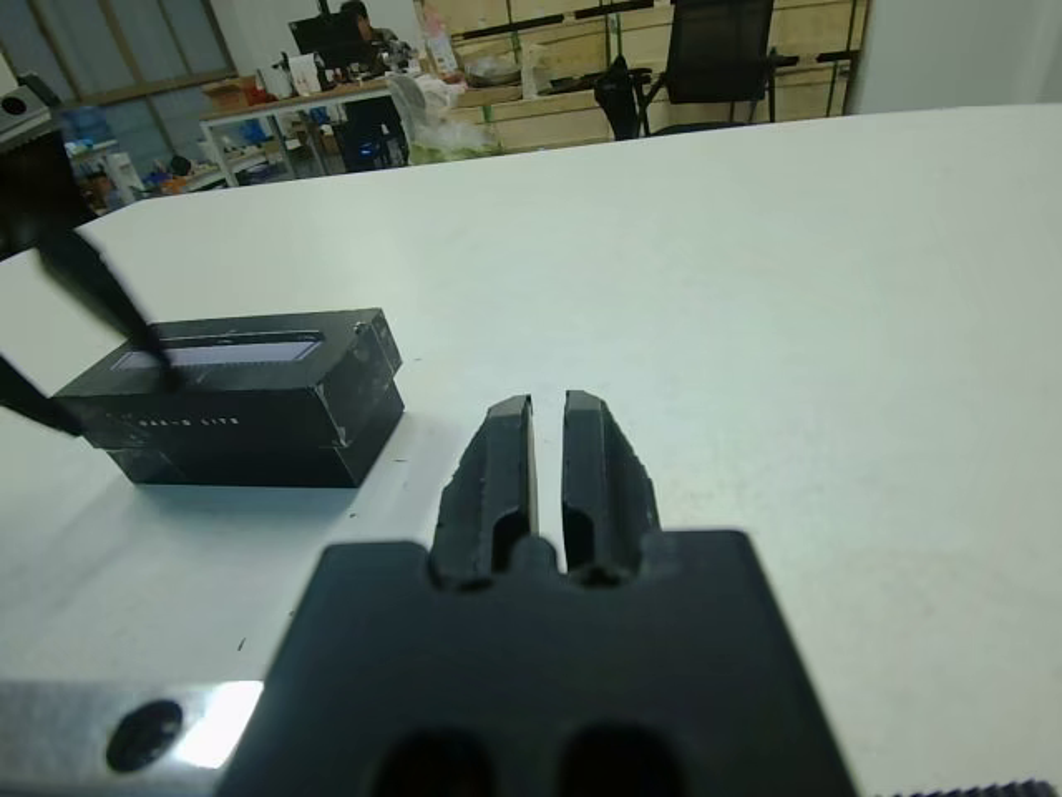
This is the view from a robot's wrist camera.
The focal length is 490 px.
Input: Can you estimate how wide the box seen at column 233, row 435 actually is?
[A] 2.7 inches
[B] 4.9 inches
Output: A
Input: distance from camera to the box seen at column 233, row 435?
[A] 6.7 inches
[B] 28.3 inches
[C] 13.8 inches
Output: A
